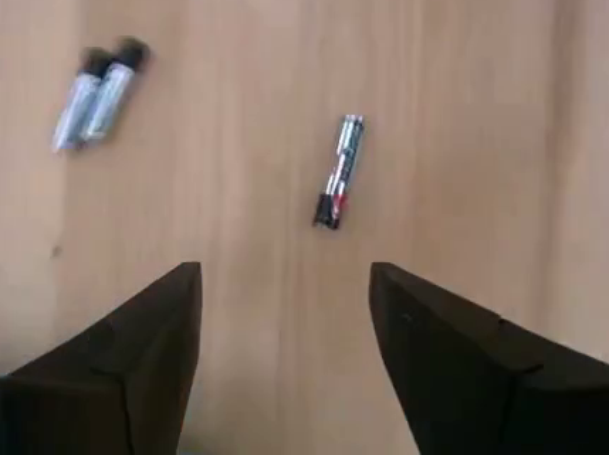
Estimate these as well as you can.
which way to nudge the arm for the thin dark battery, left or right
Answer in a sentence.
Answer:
I'd say right.
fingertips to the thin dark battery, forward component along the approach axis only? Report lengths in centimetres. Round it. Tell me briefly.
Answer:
Something like 7 cm.
